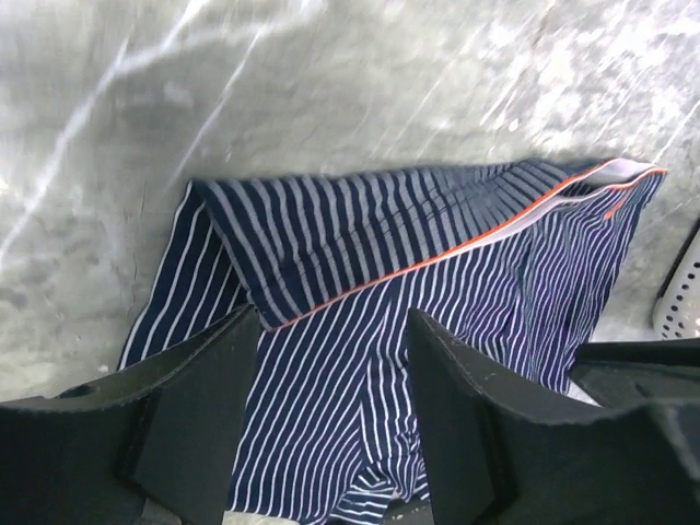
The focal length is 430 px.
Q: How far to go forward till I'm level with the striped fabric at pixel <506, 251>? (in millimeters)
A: 78 millimeters
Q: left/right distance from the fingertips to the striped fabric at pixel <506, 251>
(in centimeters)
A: right: 9.3 centimeters
